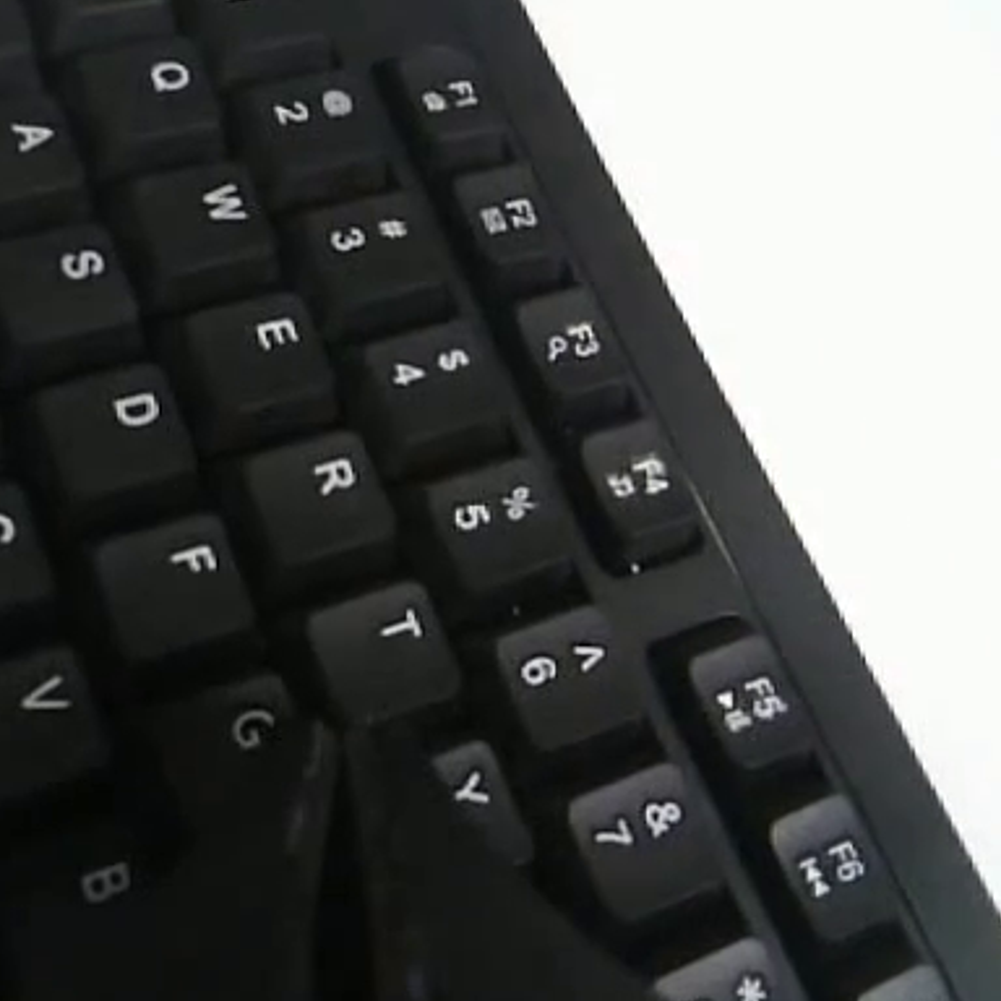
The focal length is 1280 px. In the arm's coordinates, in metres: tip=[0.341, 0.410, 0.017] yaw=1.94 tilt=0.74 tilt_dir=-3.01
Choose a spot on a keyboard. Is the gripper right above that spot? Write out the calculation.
Keyboard: at (48, 363)
Where the gripper would land: (316, 889)
Error right in the picture ≈ -0.031 m
Error up in the picture ≈ 0.056 m
Picture right, in the arm's axes = (cos(yaw), sin(yaw)) = (cos(1.94), sin(1.94)) = (-0.361, 0.933)
Picture up, in the arm's axes = (-sin(yaw), cos(yaw)) = (-0.933, -0.361)
Move = error right × picture right + error up × picture up = -0.031 × (-0.361, 0.933) + 0.056 × (-0.933, -0.361) = (-0.041, -0.049) m
Goal = tip + move = (0.341, 0.410) + (-0.041, -0.049) = (0.300, 0.361) m
Distance to move = √((-0.041)² + (-0.049)²) = 0.064 m
Lined up (within 0.02 m)? 0.064 ≥ 0.02, so no
